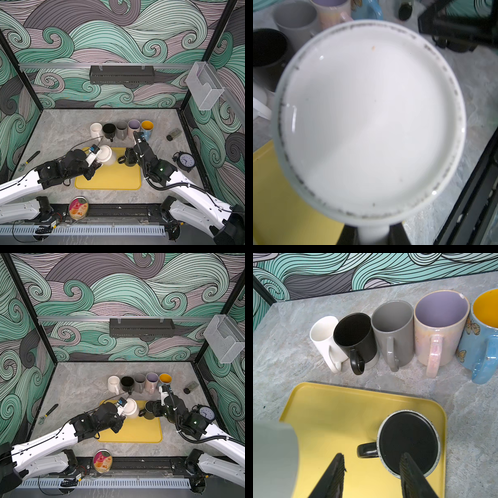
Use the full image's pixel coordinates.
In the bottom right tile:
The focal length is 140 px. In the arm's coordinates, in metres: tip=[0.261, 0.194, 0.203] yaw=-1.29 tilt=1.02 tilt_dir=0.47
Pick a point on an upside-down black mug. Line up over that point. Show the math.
Upside-down black mug: at (408, 441)
Going straight down, the gripper lands at: (392, 463)
Gap right in the image ≈ 0.022 m
Gap up in the image ≈ 0.024 m
Image right, in the arm's axes = (cos(yaw), sin(yaw)) = (cos(-1.29), sin(-1.29)) = (0.277, -0.961)
Image up, in the arm's axes = (-sin(yaw), cos(yaw)) = (0.961, 0.277)
Move = gap right × image right + gap up × image up = 0.022 × (0.277, -0.961) + 0.024 × (0.961, 0.277) = (0.029, -0.014) m
Target = tip + move = (0.261, 0.194) + (0.029, -0.014) = (0.290, 0.180) m
Length of the move = √(0.029² + (-0.014)²) = 0.032 m
Lined up to begin with (within 0.02 m)? 0.032 ≥ 0.02, so no
